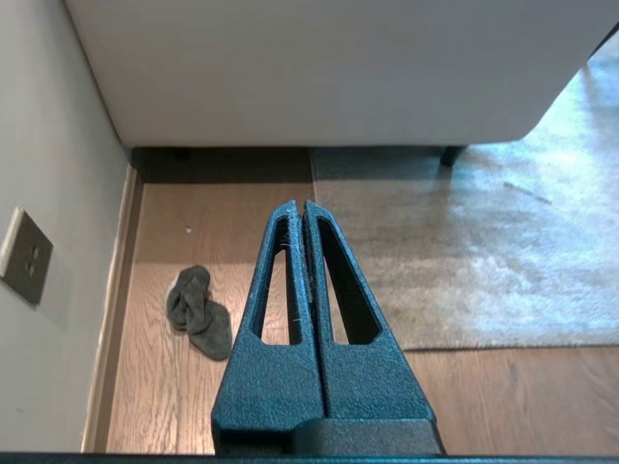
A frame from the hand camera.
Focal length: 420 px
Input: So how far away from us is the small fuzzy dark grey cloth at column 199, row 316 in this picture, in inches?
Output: 30.0
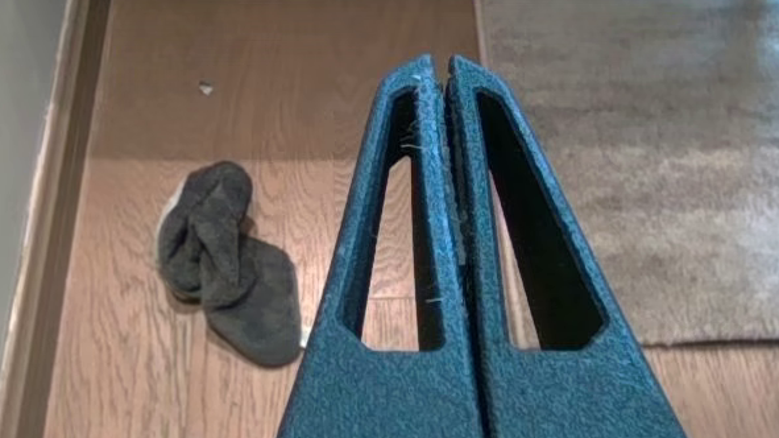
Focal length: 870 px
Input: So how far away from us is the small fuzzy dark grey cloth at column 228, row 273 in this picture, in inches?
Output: 28.2
